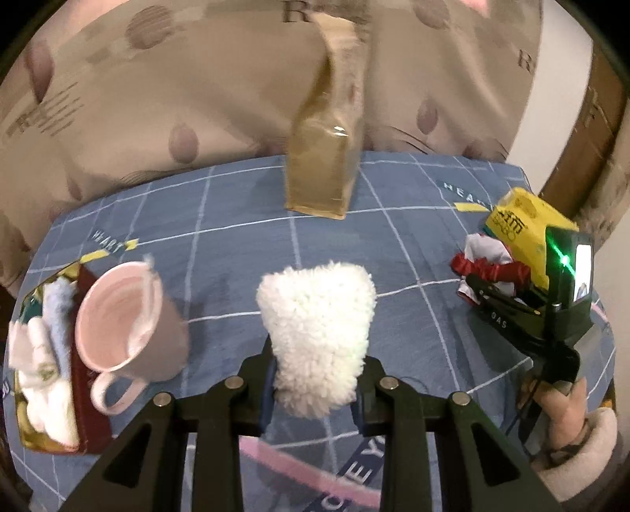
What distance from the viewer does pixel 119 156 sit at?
0.29 m

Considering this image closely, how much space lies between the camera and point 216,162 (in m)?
0.37

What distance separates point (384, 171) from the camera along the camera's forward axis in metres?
0.36

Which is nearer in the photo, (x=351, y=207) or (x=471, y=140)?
(x=351, y=207)

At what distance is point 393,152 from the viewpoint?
0.41 meters

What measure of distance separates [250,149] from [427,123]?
0.34m

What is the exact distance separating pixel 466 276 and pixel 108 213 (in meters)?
0.56

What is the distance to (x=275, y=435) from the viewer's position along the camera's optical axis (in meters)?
0.16

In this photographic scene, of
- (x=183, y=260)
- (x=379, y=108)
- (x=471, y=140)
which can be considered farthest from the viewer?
(x=471, y=140)

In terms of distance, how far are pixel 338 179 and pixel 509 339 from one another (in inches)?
9.12

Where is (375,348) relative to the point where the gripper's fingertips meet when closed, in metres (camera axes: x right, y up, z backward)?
(0.059, -0.035, -0.075)

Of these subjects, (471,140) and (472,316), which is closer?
(472,316)

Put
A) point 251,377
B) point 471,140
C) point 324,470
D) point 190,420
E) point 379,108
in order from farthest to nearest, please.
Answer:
point 471,140 → point 379,108 → point 324,470 → point 251,377 → point 190,420

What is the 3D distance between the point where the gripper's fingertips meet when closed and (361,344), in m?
0.05

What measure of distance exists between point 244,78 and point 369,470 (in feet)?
1.58

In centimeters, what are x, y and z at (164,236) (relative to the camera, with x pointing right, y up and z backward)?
(-19.8, 4.7, -28.1)

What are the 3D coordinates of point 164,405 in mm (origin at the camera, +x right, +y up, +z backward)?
(-48, -44, -60)

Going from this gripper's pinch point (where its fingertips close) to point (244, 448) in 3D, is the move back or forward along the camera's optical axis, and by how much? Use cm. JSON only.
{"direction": "forward", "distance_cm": 2.0}

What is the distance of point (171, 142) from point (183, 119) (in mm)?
46

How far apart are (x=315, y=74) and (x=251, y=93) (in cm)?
10.0

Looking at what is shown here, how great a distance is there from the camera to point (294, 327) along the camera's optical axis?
0.09m

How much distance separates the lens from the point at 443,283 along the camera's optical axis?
246 mm

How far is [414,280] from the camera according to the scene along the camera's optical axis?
247 millimetres

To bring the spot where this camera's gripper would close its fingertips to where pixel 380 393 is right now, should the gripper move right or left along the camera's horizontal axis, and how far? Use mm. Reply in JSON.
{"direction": "right", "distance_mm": 24}

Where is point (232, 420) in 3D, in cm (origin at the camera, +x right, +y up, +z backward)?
(-2.4, -4.5, -6.1)

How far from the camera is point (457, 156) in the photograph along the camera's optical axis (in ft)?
1.40

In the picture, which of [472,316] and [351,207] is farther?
[351,207]
